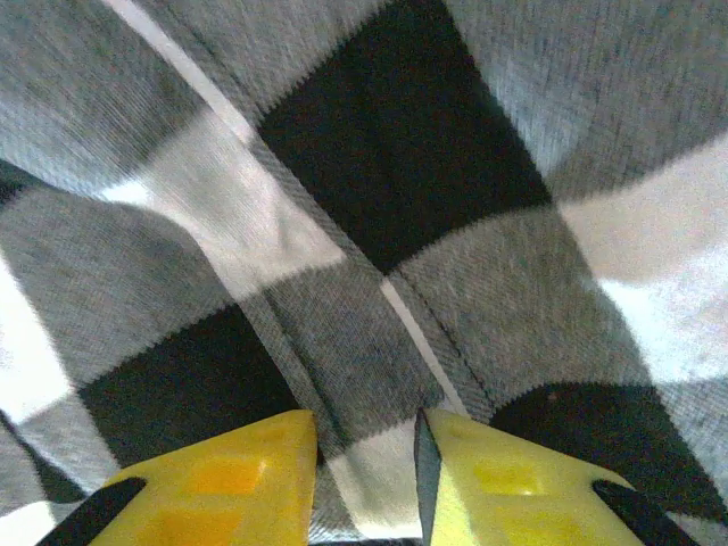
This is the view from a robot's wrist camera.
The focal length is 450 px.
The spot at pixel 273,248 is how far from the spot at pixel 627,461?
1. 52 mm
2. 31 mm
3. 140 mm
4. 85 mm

4. 85 mm

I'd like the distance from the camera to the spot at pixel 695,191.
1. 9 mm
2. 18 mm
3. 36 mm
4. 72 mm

4. 72 mm

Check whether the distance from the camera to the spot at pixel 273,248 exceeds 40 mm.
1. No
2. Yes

2. Yes

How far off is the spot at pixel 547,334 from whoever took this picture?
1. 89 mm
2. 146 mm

1. 89 mm

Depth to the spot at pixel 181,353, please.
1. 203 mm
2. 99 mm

2. 99 mm

